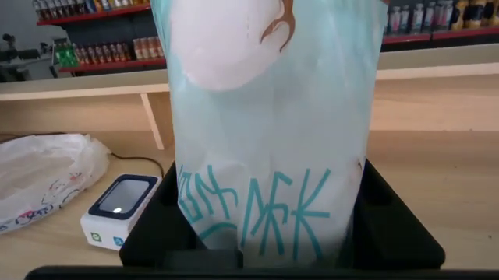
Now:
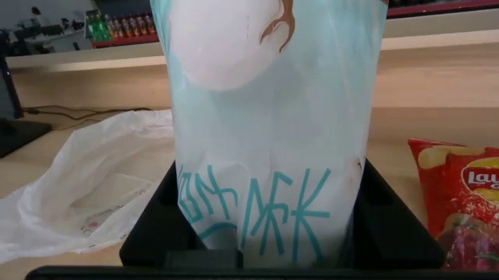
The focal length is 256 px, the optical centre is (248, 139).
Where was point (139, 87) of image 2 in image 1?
[63, 113]
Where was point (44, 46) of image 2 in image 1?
[18, 70]
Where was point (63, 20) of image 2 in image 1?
[42, 44]
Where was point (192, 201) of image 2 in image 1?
on the gripper
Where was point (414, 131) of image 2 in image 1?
hidden
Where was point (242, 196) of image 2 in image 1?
moved
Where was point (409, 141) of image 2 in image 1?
hidden
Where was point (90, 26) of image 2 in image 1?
[57, 53]
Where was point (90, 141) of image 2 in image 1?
out of view
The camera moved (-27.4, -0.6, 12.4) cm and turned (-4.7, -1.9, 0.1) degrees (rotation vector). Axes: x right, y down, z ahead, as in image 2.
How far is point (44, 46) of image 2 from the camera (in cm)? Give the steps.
Same point in image 1: (18, 70)
Lens distortion: small
Corrected for the turn = (18, 70) rotated by (4.7, 1.9, -0.1) degrees = (27, 50)
Disparity in x = 27 - 44 = -17 px
Pixels from centre = 27 - 248 = -221 px
Depth = (focal length * move right - pixels from centre * move ahead) / disparity = (256 * (-27.4) - (-221) * 12.4) / (-17) = (-7014.4 - (-2740.4)) / (-17) = -4274 / (-17) = 251.4 cm
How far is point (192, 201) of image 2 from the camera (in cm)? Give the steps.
Same point in image 1: it moves with the camera, so can't triangulate
Depth ~ 7.6 cm
